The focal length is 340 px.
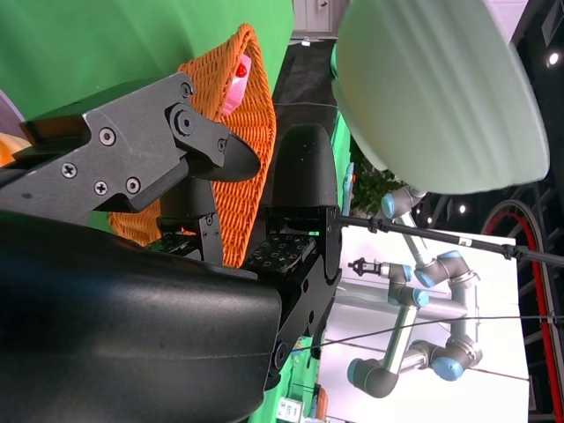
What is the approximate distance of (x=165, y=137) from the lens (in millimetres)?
109

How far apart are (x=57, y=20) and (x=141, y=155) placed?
0.740ft

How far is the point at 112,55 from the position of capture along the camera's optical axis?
29.8cm

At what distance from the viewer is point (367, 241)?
208.6 cm

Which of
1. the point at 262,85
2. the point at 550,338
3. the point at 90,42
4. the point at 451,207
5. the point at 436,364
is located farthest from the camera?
the point at 451,207

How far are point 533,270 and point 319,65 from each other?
3675mm

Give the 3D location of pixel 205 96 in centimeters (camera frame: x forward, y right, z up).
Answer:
(32.4, -7.6, 10.8)

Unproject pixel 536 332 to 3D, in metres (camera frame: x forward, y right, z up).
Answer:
(3.533, 2.611, -1.276)

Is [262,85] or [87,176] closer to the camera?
[87,176]

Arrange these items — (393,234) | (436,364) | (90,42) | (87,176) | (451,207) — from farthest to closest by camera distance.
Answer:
(451,207), (393,234), (436,364), (90,42), (87,176)

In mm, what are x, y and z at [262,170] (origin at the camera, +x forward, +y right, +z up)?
(482, -33, 56)

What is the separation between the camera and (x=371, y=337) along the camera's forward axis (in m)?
1.776

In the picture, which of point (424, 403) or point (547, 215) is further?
point (547, 215)

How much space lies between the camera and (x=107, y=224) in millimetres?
314

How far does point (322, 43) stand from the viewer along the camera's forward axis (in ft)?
4.192

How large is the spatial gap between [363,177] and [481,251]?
2169 mm

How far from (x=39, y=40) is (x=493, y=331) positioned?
203.1 centimetres

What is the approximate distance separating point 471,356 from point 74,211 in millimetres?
1725

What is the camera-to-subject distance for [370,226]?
36.63 inches

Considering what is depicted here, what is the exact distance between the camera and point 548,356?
3.117 m

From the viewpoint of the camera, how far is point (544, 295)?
3.406 metres

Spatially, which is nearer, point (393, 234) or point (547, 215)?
point (393, 234)

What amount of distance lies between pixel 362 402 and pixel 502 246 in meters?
1.180
